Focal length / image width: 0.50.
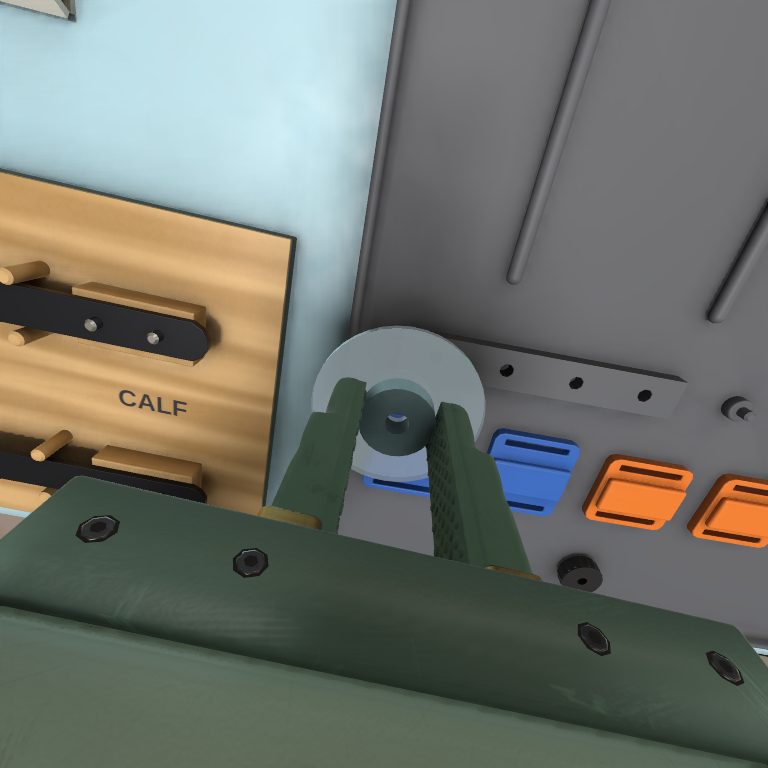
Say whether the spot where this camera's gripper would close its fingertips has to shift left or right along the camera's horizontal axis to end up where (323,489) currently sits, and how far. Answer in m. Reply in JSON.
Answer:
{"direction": "left", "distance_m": 0.018}

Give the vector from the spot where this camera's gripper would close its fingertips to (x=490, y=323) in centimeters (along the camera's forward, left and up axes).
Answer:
(7.0, -5.4, 4.5)

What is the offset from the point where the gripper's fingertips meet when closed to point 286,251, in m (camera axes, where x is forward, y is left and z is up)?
(0.048, 0.053, 0.077)

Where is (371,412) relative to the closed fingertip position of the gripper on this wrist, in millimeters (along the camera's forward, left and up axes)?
(-9, 9, 1)

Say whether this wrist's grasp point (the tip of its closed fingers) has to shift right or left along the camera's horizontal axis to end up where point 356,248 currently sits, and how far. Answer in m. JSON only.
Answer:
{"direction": "left", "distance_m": 0.020}

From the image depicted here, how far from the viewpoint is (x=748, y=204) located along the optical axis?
19.3 cm

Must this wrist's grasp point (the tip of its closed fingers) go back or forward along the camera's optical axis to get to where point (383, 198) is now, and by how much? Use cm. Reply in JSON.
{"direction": "forward", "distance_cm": 4.5}

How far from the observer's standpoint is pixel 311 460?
0.098 meters

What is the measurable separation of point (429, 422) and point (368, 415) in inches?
0.86

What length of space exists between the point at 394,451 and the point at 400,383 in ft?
0.086

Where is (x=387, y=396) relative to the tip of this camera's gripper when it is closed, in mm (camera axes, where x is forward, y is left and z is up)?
(-12, 4, 7)

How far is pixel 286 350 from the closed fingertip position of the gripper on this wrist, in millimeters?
113

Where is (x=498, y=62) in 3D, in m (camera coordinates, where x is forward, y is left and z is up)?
(0.174, -0.049, 0.139)

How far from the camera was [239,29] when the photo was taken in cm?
17.7

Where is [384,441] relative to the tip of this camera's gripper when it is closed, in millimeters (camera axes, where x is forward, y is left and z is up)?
(-4, 5, -10)

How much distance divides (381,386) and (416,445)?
1.01 inches

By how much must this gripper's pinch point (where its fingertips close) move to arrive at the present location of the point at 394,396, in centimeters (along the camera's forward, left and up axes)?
(-1.2, 0.1, 0.7)

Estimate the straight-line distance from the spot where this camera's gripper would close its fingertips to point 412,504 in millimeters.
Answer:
147

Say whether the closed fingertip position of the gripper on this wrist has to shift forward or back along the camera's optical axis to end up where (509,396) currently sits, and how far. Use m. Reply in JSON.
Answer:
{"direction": "forward", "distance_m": 0.089}

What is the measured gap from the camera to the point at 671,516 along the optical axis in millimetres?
260
